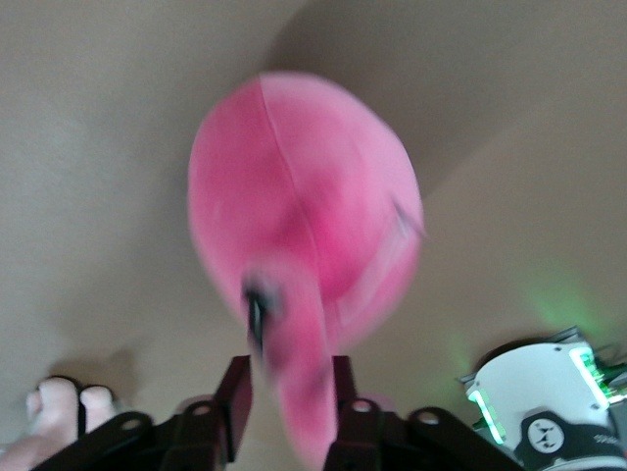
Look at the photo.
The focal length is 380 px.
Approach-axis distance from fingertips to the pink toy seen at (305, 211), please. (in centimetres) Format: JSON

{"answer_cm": 4}

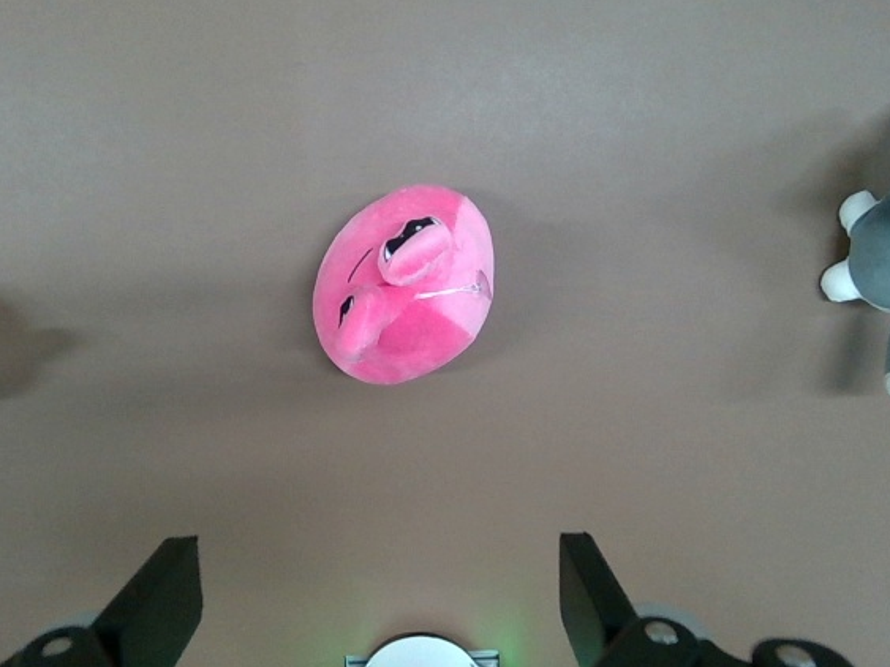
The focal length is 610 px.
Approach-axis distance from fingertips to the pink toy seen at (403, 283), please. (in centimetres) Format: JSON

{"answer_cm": 31}

